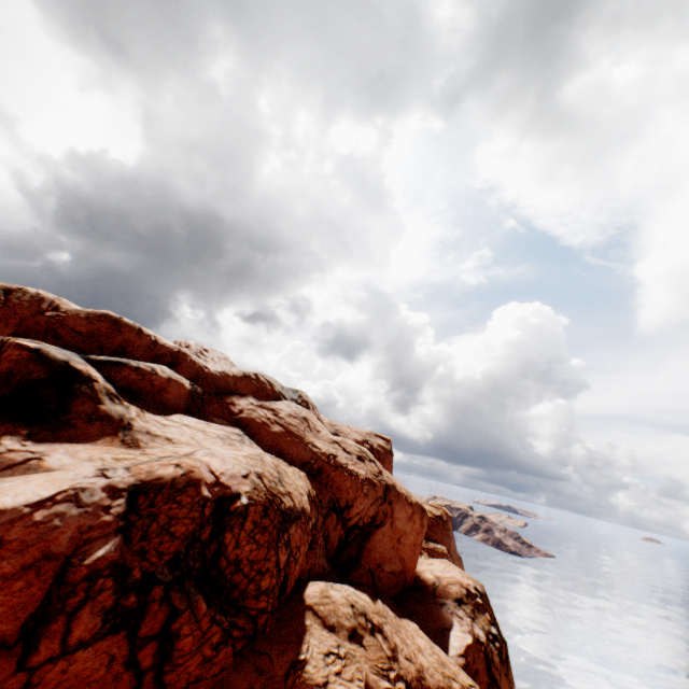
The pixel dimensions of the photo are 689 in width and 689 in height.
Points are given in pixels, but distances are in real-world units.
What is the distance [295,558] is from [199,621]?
6.37 meters

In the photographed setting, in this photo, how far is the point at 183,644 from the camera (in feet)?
43.5

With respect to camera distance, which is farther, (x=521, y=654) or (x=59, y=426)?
(x=521, y=654)

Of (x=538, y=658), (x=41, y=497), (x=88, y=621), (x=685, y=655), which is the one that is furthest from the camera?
(x=685, y=655)

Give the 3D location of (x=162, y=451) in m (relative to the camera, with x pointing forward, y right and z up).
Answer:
(18.91, -10.01, -5.88)

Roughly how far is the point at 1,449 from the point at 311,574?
60.7 ft

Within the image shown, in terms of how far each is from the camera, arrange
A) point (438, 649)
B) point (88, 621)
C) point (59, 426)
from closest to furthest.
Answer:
point (88, 621), point (59, 426), point (438, 649)

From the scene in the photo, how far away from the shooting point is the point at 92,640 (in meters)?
11.8

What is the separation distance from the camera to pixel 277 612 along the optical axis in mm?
17906

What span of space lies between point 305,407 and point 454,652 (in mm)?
23312

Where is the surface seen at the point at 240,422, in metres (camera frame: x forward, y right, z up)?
(29.00, -8.75, -6.57)

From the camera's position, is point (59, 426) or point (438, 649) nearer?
point (59, 426)

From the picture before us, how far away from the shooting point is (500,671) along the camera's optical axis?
28094 millimetres

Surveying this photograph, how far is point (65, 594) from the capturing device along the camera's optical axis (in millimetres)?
11844

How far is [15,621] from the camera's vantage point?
11.2 m

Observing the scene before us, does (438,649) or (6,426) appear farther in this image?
(438,649)

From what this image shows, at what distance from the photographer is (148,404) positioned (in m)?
23.6

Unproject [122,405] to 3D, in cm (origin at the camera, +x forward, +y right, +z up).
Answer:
(2108, -1360, -372)

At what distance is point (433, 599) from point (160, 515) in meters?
28.5

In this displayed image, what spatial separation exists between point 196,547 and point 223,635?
3.75 metres

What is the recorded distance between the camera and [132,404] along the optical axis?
72.6 feet

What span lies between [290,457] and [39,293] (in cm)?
2384

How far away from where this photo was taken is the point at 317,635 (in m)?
17.7
